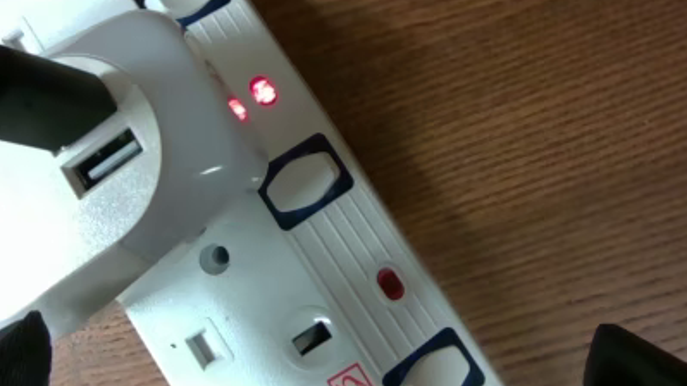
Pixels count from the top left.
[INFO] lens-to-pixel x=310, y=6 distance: 6 inches
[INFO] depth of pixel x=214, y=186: 4 inches
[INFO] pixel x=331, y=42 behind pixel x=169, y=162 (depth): 2 inches
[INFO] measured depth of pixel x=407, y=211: 6 inches
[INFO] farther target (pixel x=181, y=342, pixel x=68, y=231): pixel x=181, y=342
